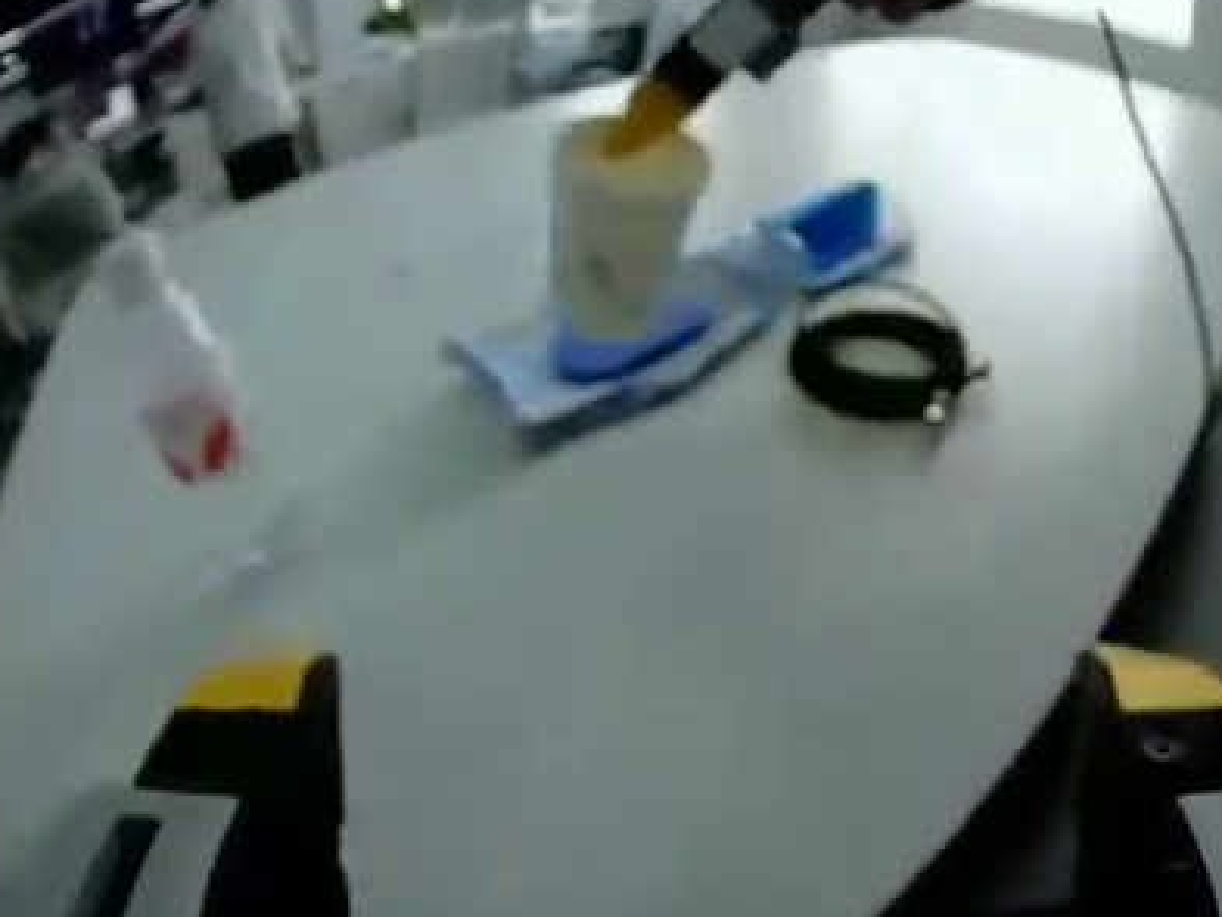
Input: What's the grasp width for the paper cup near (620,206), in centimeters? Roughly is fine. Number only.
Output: 5
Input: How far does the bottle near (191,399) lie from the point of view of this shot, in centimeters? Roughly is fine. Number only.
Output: 22
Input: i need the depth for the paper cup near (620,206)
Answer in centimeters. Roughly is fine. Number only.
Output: 24
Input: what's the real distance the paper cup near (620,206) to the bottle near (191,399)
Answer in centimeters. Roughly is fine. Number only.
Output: 20
